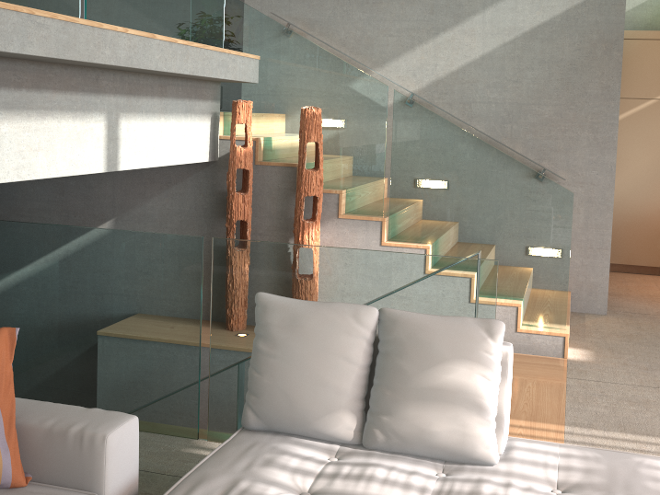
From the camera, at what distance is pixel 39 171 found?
4.05 metres

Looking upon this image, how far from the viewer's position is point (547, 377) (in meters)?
5.06

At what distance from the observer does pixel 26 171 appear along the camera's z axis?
3.96 meters

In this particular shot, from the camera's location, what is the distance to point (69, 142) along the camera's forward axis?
426 centimetres

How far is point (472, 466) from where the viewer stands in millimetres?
2860

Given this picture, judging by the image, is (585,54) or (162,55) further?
(585,54)

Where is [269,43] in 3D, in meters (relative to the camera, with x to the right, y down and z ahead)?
(-0.44, -1.48, 5.85)

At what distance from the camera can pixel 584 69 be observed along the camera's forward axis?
646cm

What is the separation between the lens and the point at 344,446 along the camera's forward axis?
3012mm

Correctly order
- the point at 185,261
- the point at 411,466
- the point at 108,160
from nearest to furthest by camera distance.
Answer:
the point at 411,466, the point at 185,261, the point at 108,160

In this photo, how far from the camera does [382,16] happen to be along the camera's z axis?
689 cm

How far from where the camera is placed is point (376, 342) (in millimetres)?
3126

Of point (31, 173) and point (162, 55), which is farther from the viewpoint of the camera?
point (162, 55)

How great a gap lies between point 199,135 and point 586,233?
3264mm

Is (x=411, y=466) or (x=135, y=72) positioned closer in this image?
(x=411, y=466)

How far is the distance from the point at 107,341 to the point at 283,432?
137 centimetres

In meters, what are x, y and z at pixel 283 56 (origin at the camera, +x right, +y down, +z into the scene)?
(-0.34, -1.38, 5.83)

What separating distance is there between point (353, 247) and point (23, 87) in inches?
103

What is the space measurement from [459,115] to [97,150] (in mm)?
3371

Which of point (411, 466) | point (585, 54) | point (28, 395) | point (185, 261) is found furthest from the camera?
point (585, 54)

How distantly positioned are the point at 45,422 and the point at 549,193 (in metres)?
3.74

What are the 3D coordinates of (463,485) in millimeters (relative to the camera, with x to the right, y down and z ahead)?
(431, 762, 2674)

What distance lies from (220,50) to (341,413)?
2.96 meters
